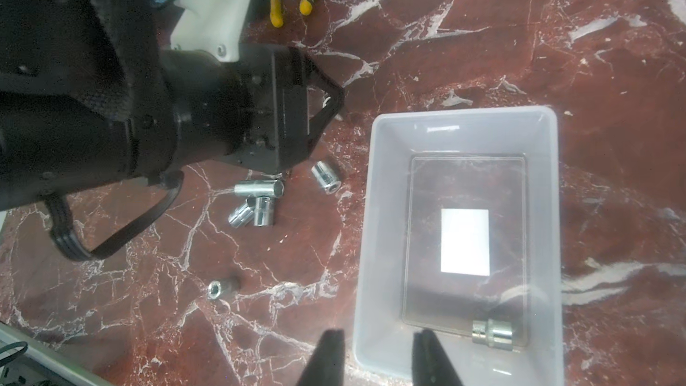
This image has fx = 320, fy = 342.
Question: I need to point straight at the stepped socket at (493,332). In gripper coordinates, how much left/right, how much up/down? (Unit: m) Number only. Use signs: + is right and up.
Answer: (0.078, -0.101)

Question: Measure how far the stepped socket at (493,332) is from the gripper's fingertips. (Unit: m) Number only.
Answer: 0.151

